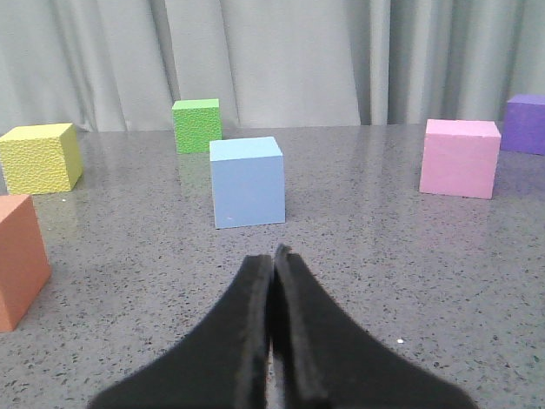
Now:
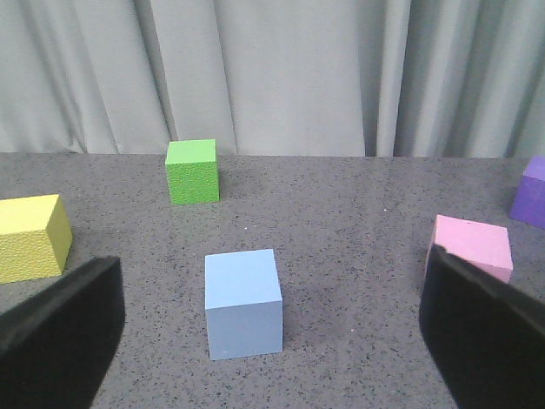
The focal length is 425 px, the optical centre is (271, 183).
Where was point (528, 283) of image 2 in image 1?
[523, 180]
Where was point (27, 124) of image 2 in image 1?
[43, 104]
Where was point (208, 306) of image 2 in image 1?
[213, 159]
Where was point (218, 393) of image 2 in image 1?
[223, 245]
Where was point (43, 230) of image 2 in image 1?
[58, 137]
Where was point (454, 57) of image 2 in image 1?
[435, 27]
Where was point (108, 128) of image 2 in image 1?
[118, 105]
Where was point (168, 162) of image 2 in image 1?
[174, 109]
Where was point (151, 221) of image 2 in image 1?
[158, 162]
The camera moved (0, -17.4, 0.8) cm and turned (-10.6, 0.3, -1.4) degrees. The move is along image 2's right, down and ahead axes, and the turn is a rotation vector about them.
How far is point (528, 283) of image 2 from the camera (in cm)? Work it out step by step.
Same point in image 1: (523, 180)
Lens distortion: small
With the camera's turn undone = (523, 180) rotated by (10.6, -0.3, 1.4) degrees = (525, 107)
Disparity in y = 107 - 283 = -176 px
Pixels from centre = 107 - 183 = -76 px
Depth = (focal length * move down - pixels from centre * move ahead) / disparity = (425 * (-17.4) - (-76) * 0.8) / (-176) = (-7395 - (-60.8)) / (-176) = -7334.2 / (-176) = 41.7 cm
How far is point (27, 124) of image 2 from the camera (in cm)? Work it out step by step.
Same point in image 1: (43, 104)
Lens distortion: small
With the camera's turn undone = (43, 104) rotated by (10.6, -0.3, 1.4) degrees = (30, 12)
Disparity in y = 12 - 124 = -112 px
Pixels from centre = 12 - 183 = -171 px
Depth = (focal length * move down - pixels from centre * move ahead) / disparity = (425 * (-17.4) - (-171) * 0.8) / (-112) = (-7395 - (-136.8)) / (-112) = -7258.2 / (-112) = 64.8 cm
